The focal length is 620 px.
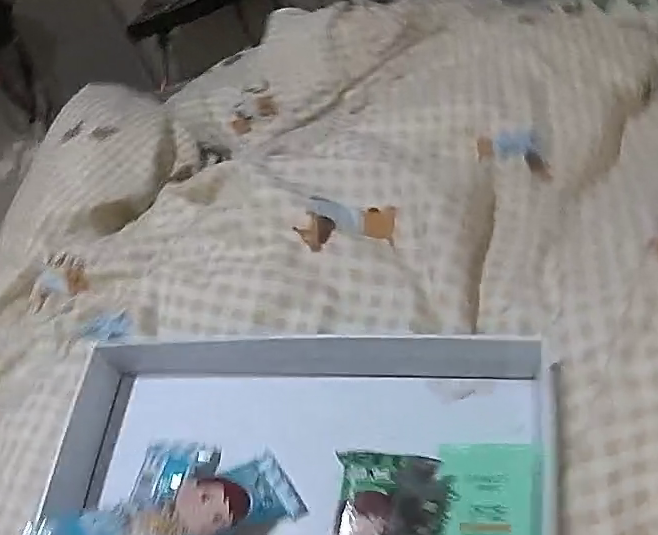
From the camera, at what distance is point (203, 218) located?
1.512ft

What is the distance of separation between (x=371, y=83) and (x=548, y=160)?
0.305 metres

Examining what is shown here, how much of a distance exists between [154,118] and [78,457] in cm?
55.9

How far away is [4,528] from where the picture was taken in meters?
0.310

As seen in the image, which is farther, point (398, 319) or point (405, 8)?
point (405, 8)

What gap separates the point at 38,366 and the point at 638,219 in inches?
17.65

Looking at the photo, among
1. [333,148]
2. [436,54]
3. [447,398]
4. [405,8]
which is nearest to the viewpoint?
[447,398]

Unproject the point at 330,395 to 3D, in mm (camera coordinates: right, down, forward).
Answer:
(1, 72, 345)

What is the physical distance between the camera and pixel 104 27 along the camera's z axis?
8.071ft

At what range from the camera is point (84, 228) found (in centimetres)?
65.2

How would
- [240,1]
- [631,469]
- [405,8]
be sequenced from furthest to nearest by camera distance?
1. [240,1]
2. [405,8]
3. [631,469]

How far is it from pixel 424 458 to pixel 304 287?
5.70 inches

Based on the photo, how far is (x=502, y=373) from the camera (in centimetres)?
32.7

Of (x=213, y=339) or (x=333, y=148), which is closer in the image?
(x=213, y=339)

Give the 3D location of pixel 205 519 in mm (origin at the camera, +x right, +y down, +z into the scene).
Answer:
(-58, 124, 281)

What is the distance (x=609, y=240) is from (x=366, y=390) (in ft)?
0.582

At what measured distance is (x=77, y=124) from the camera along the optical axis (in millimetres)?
750

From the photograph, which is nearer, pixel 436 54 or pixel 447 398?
pixel 447 398

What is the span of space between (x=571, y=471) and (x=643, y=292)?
10.1 centimetres

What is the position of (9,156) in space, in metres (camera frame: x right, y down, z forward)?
(-0.788, -0.314, 1.409)

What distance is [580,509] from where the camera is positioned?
0.831ft

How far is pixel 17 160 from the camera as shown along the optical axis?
4.541 feet

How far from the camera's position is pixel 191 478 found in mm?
315
